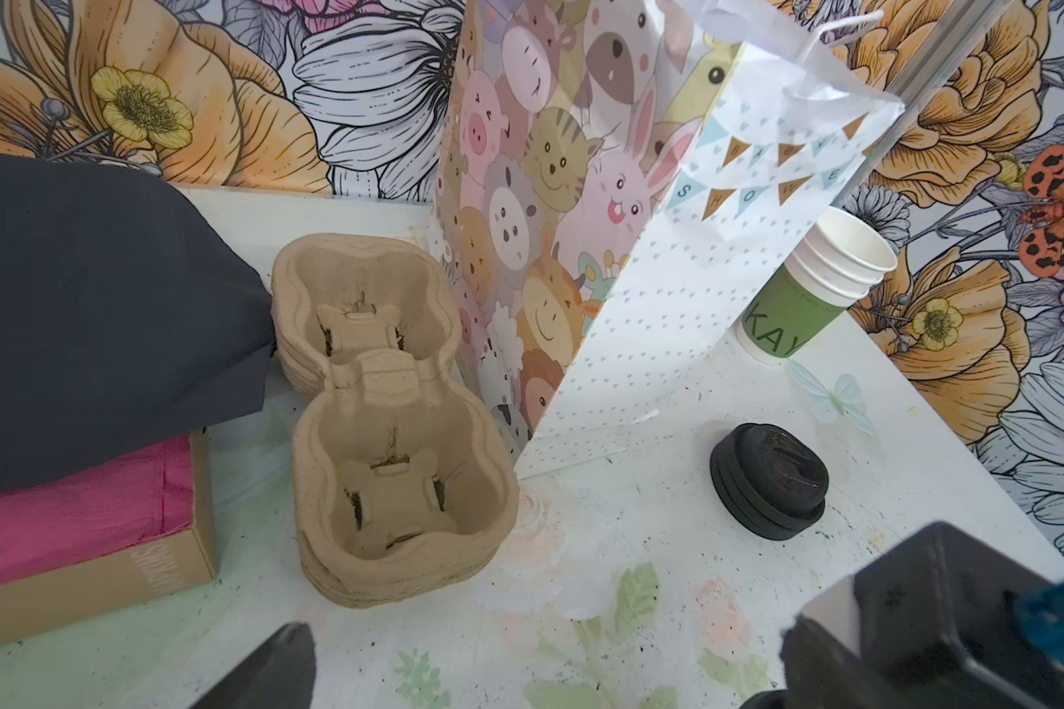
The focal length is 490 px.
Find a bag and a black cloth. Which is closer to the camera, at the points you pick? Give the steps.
Bag: pixel (659, 135), depth: about 18.7 cm
Black cloth: pixel (71, 323), depth: about 25.5 cm
Compare the depths: 18.7 < 25.5
Closer: bag
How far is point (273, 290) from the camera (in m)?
0.28
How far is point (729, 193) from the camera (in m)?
0.21
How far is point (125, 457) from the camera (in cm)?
23.8
